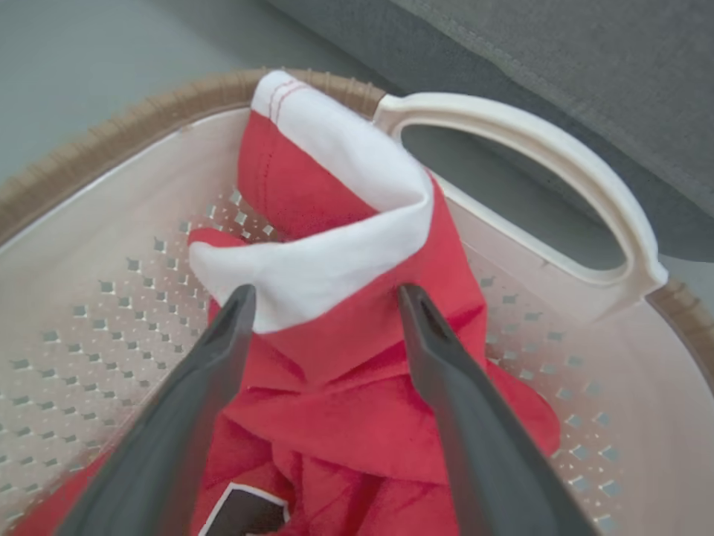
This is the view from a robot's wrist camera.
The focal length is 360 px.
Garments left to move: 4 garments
<question>What's the distance from my viewpoint to the surface at (646,295)? Tell me briefly.</question>
<answer>Maybe 13.7 cm.</answer>
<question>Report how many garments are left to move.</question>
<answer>4 garments</answer>
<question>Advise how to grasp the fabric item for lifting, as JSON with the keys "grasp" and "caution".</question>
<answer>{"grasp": "pinch a raised fold of the cloth between the fingers", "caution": "lift slowly so it does not snag on the basket"}</answer>
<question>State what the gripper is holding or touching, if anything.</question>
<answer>Possibly the red and white cloth; a firm grip isn't clear</answer>
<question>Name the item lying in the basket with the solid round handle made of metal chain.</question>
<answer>No chain handle; it's a pale plastic loop</answer>
